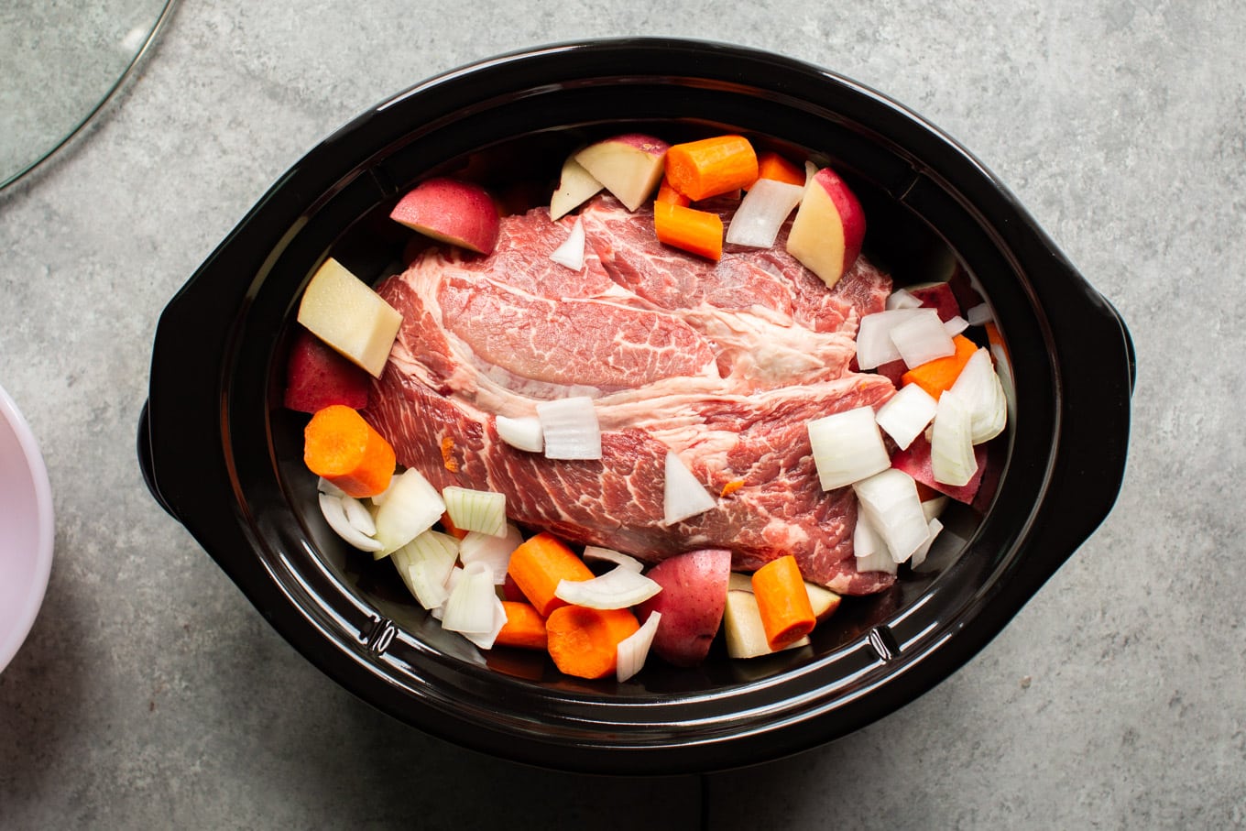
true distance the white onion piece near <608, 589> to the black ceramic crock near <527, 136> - 7 in
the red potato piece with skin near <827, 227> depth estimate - 18 in
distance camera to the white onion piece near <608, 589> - 19 in
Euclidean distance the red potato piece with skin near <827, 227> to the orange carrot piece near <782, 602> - 6 in
